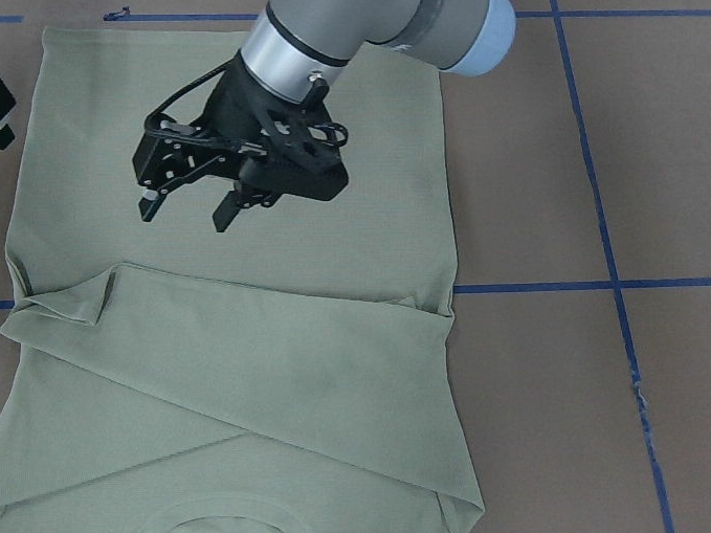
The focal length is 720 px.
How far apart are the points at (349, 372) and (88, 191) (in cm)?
38.2
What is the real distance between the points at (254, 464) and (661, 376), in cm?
46.2
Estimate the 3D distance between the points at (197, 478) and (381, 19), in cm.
50.7
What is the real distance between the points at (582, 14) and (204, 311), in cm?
66.7
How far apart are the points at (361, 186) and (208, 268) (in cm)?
21.0
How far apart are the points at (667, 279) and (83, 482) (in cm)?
69.3
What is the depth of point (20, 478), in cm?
73.1
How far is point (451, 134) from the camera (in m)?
0.930
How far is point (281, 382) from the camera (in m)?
0.785
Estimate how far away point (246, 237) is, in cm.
85.8
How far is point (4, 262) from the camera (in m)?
0.832
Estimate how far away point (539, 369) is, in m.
0.812
